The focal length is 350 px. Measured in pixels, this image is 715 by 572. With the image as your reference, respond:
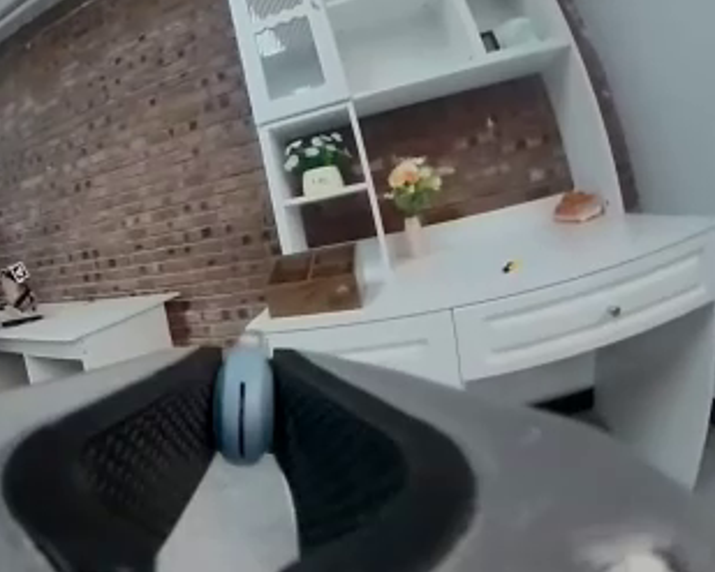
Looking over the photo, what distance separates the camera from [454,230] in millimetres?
1214

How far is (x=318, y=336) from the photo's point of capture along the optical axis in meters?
0.700

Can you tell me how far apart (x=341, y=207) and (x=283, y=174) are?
31.3 cm

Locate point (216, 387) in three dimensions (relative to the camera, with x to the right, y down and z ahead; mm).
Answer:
(-42, 34, 108)

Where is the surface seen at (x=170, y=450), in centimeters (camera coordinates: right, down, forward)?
(-4.6, 4.7, 8.6)

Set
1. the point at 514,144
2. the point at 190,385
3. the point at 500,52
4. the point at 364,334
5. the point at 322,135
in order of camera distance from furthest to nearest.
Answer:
the point at 514,144 → the point at 322,135 → the point at 500,52 → the point at 364,334 → the point at 190,385

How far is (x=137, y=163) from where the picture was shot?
4.182ft

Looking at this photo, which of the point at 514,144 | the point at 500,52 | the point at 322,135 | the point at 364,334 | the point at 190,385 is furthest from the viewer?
the point at 514,144

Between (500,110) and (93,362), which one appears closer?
(93,362)

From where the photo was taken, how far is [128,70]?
1.170 meters

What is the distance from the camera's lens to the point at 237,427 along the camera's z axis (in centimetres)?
10.6

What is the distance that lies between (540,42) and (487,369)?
2.917 feet

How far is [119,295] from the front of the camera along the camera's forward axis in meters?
1.420

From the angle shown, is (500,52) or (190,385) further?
(500,52)

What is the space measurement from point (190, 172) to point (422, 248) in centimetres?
96.3

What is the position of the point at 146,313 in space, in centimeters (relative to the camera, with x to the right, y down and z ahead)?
(-76.8, 14.5, 118.4)

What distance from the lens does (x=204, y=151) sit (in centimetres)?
126.1

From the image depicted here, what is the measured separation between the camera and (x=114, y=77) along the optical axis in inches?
46.29

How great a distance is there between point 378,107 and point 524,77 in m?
0.604

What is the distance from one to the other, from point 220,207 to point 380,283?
787mm

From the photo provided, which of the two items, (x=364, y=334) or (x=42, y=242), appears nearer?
(x=364, y=334)

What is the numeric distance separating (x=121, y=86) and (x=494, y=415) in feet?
5.994

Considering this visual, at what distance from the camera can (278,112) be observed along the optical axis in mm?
920
